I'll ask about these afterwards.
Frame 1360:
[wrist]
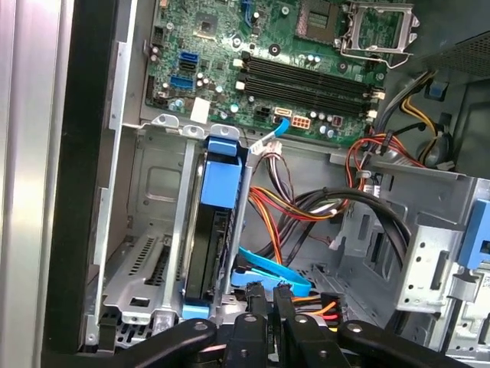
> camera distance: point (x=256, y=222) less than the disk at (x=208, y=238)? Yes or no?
No
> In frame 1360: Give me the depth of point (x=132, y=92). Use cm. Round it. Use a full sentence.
The depth of point (x=132, y=92) is 27 cm.
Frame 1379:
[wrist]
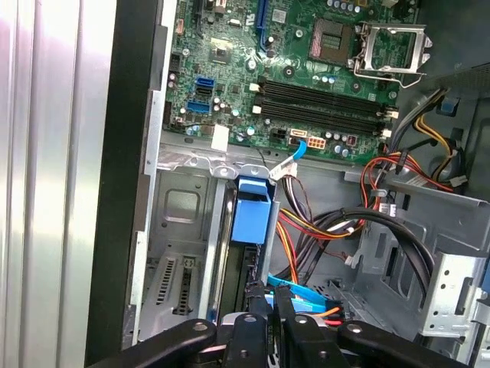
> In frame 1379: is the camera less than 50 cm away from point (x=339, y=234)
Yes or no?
Yes
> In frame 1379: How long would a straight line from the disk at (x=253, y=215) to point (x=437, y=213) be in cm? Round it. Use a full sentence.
Point (x=437, y=213) lies at a distance from the disk at (x=253, y=215) of about 18 cm.
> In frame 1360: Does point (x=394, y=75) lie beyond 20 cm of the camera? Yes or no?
Yes
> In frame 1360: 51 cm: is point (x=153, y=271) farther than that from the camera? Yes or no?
No
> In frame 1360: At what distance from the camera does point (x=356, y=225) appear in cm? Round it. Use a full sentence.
In camera coordinates, point (x=356, y=225) has a depth of 32 cm.
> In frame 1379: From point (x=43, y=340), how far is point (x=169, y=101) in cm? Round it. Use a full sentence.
The direct distance between point (x=43, y=340) and point (x=169, y=101) works out to 23 cm.
